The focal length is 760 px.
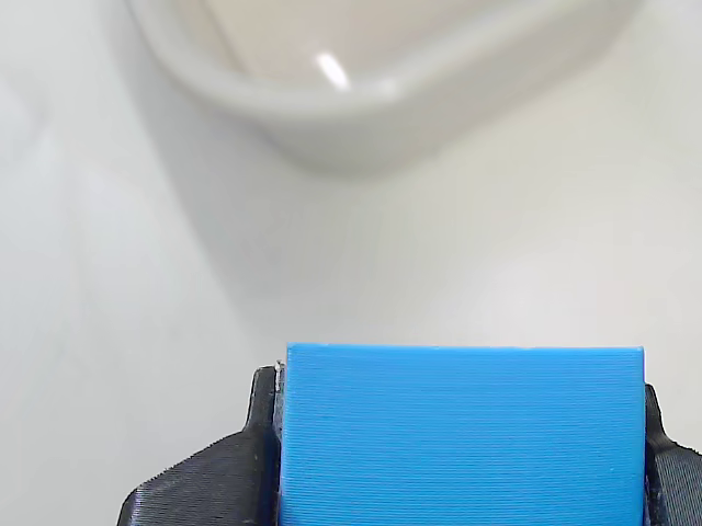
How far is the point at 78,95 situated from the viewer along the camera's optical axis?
0.945 feet

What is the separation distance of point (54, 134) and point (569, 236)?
208 mm

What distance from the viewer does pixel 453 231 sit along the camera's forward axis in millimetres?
266

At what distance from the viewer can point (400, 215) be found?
26.8 centimetres

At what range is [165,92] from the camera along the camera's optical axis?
0.941 feet

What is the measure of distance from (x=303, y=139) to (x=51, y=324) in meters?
0.119

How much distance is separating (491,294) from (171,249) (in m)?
0.116

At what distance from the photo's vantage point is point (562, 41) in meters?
0.285

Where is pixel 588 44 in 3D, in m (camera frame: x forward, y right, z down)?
(0.285, 0.089, -0.091)

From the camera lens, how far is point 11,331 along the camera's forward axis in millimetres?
261

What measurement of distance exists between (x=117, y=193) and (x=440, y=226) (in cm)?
12.3

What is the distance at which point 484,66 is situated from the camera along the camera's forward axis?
281 mm

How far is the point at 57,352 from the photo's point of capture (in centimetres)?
25.9

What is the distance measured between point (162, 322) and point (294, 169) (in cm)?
7.4

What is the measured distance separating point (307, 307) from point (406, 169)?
0.061m

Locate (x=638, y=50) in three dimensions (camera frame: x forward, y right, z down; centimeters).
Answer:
(28.3, 11.1, -8.9)

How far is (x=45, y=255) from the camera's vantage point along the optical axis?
0.269 metres

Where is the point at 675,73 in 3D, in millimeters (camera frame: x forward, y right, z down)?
(280, 126, -80)
